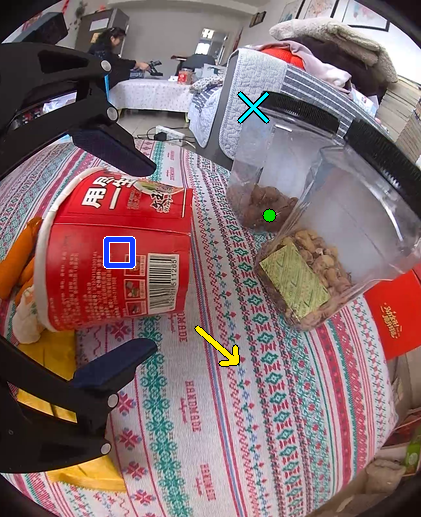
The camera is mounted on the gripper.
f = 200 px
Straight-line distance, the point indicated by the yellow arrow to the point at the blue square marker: 12 centimeters.
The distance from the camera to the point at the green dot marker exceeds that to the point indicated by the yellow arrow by 8 centimeters.
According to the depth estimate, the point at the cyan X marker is 36 centimeters from the camera.
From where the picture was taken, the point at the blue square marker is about 9 centimeters away.
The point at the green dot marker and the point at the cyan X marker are 35 centimeters apart.
